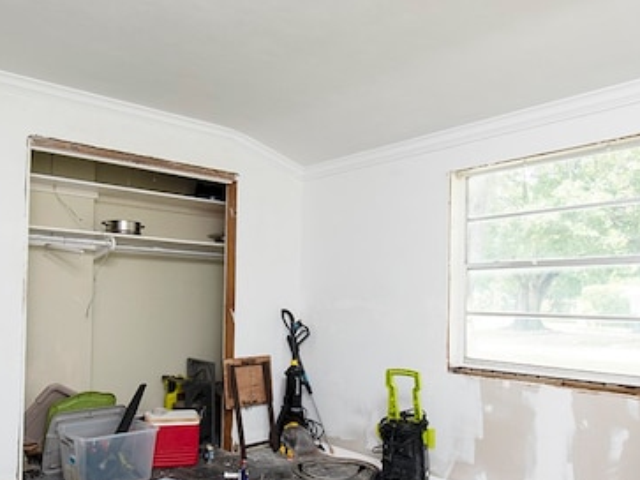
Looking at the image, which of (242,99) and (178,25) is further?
(242,99)

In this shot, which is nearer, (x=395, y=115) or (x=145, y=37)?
(x=145, y=37)

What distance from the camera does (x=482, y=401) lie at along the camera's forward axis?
12.1 ft

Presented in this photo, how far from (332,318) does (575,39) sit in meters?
2.59

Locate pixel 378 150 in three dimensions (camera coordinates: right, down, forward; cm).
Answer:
(42, -67, 452)

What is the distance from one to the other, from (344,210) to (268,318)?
3.65ft

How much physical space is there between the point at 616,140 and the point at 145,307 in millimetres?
3722

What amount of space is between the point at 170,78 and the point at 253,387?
98.0 inches

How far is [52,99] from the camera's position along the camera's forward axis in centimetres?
359

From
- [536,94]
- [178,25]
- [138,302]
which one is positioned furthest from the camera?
[138,302]

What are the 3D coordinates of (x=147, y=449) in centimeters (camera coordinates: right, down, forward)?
(-115, 138, 348)

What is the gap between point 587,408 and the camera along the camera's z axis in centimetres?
327

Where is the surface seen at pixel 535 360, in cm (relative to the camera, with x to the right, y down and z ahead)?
(133, 77, 367)

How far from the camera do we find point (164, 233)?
508 centimetres

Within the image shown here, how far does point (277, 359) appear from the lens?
4.85 metres

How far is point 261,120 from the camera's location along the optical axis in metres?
4.32

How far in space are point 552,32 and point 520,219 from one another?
1237 millimetres

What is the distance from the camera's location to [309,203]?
5068 mm

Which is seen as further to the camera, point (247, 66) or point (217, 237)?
point (217, 237)

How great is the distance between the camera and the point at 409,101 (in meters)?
3.83

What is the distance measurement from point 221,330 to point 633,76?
3.77 m

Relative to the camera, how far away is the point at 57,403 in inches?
155

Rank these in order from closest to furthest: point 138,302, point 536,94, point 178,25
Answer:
point 178,25, point 536,94, point 138,302
